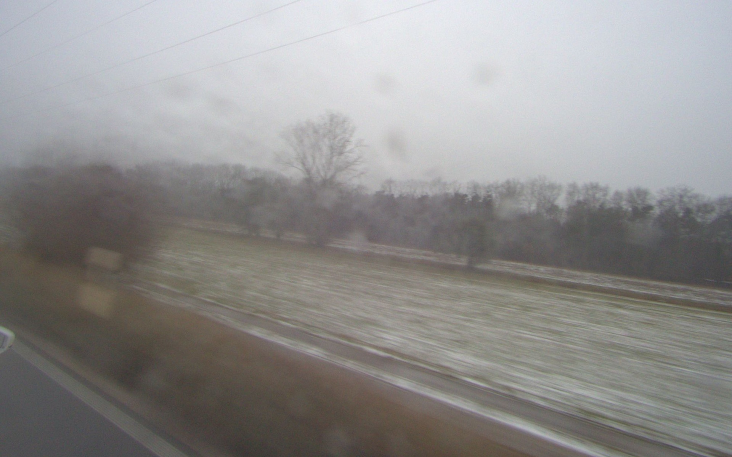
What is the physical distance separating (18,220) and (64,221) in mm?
3599

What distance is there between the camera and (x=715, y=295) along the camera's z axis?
6236 cm

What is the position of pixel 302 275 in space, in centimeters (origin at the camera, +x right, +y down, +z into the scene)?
(-568, 306, 3260)

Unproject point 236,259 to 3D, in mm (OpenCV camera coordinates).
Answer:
(-13772, 2056, 39589)

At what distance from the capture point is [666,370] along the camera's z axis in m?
16.0

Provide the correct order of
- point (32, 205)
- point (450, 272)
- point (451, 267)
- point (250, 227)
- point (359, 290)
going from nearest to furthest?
point (32, 205) → point (359, 290) → point (450, 272) → point (451, 267) → point (250, 227)

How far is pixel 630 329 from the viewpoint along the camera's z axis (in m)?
25.1

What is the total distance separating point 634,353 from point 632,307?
23021 millimetres

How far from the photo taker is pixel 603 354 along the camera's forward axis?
57.2ft

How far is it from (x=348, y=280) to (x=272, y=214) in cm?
4418

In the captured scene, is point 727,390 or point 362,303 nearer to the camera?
point 727,390

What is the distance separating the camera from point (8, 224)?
38.7ft

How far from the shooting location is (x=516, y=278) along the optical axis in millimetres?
53077

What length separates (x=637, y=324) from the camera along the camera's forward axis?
27.8 m

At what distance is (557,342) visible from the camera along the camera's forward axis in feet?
61.4

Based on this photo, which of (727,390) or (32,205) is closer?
(32,205)

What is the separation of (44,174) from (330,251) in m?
55.0

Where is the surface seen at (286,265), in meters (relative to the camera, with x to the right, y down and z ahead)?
(-8.41, 2.65, 38.78)

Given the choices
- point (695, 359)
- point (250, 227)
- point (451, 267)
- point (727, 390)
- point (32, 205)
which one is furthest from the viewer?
point (250, 227)

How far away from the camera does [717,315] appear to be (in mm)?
38803

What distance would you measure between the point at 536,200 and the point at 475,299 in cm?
3070

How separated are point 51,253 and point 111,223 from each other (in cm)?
187

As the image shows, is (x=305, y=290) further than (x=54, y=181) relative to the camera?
Yes
